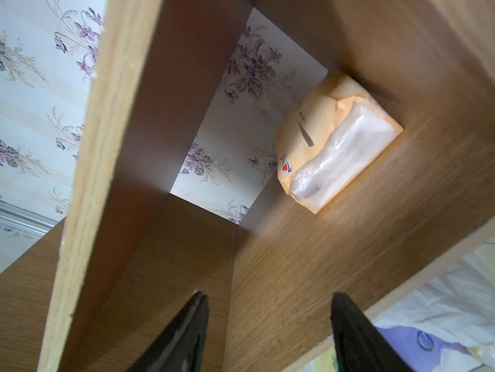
how far away is the peach pack from the camera in this shot
(in metres) Answer in a sentence. The depth of the peach pack is 0.160m.
On which side, left or right, of the fingers is the peach pack? Answer in a sentence. Measured against the claw, the peach pack lies right.
